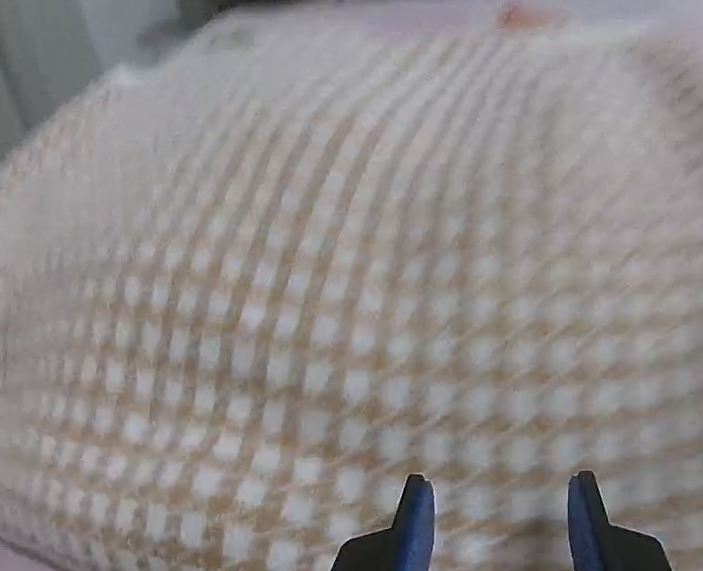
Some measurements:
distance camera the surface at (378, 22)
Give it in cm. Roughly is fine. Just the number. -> 42
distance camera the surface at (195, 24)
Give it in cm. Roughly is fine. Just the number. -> 164
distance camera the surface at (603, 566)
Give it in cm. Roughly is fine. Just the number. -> 7
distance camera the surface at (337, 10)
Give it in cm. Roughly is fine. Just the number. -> 48
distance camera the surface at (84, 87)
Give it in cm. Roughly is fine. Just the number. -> 135
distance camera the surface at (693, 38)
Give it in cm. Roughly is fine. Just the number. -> 28
